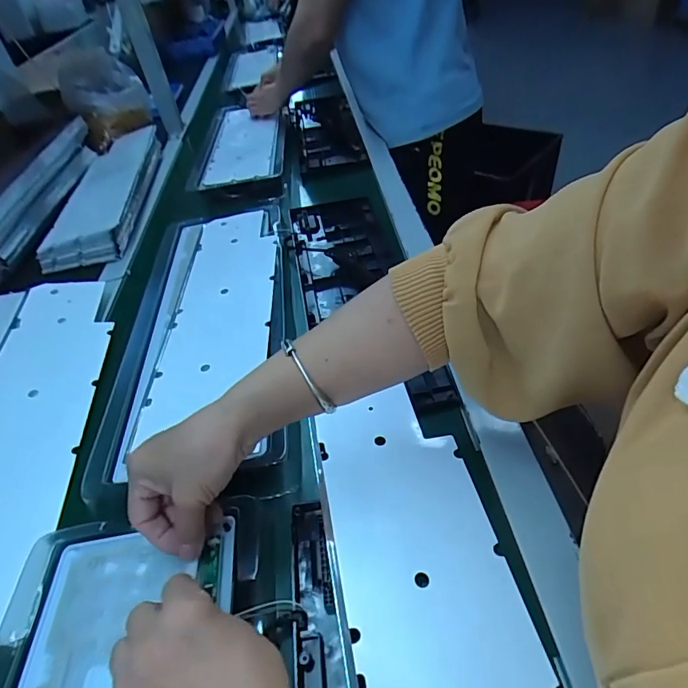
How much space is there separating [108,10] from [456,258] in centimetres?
103.0

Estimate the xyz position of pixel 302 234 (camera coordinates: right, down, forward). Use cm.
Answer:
(-6.3, -16.4, 69.9)

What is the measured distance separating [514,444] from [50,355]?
0.50 meters

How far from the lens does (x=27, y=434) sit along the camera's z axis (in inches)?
18.07

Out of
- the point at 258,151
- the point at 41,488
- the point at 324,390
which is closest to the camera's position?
the point at 324,390

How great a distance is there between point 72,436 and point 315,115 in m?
0.89

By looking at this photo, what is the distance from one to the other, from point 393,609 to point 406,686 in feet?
0.14

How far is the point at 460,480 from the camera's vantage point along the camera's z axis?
14.77 inches

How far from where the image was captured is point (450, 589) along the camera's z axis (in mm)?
315

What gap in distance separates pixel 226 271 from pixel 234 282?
1.06 inches

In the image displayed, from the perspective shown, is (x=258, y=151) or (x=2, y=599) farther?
(x=258, y=151)

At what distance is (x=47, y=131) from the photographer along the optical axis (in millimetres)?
976

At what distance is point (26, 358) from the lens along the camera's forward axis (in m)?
0.52

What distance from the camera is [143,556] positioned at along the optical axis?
343 millimetres

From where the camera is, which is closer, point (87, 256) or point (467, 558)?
point (467, 558)

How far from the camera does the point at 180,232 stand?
702 millimetres

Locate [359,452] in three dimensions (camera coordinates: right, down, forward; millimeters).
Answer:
(13, 93, 399)

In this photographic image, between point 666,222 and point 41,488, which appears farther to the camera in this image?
point 41,488

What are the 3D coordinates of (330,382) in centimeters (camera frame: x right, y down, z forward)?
(-0.9, 2.6, 31.3)

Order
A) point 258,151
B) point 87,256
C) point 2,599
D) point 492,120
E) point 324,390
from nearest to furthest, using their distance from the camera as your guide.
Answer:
point 324,390, point 2,599, point 87,256, point 258,151, point 492,120

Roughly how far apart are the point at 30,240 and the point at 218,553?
0.63m

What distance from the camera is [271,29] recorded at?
1.82 meters

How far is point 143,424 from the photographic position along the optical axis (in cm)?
43.0
